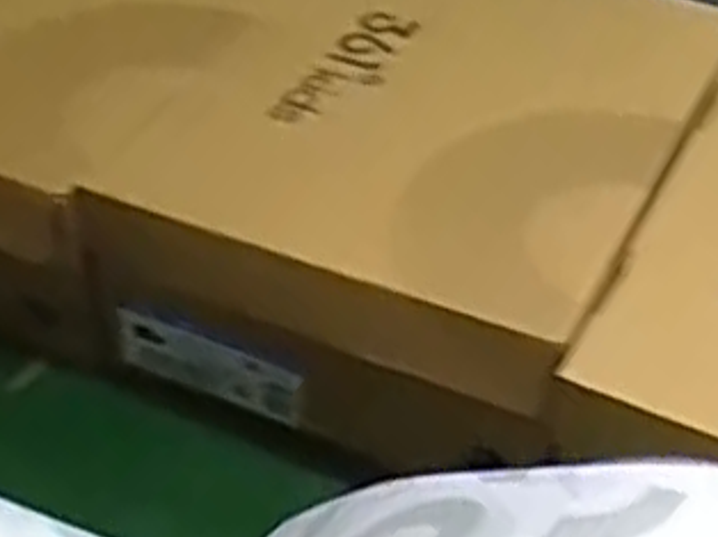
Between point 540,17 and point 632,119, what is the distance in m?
0.093

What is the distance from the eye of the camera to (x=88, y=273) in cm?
63.4

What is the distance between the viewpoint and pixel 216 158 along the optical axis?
612 mm

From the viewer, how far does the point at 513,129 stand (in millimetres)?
627

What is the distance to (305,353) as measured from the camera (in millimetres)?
631

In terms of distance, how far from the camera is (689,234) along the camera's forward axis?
583 mm

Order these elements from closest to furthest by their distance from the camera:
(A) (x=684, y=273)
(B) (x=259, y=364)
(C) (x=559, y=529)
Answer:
1. (C) (x=559, y=529)
2. (A) (x=684, y=273)
3. (B) (x=259, y=364)

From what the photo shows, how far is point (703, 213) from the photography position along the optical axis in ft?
1.941

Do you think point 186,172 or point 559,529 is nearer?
point 559,529

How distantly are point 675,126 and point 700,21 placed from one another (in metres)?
0.099

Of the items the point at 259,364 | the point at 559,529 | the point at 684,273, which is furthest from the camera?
the point at 259,364

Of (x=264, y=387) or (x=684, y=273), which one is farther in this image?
(x=264, y=387)

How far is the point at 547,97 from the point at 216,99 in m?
0.167

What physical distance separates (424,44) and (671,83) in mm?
131

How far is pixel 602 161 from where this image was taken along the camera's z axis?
2.015 feet

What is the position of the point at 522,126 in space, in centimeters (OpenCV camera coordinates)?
(8.1, -7.0, 63.1)

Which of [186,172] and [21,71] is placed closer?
[186,172]

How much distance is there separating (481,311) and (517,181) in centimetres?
8.7

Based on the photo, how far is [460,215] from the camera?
22.62 inches

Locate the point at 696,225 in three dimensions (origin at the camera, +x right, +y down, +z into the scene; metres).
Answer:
(0.156, -0.020, 0.587)

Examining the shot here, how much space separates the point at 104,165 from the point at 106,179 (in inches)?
0.47

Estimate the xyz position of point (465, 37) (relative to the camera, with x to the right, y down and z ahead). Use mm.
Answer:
(56, -122, 679)

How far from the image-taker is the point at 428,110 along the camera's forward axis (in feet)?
2.085
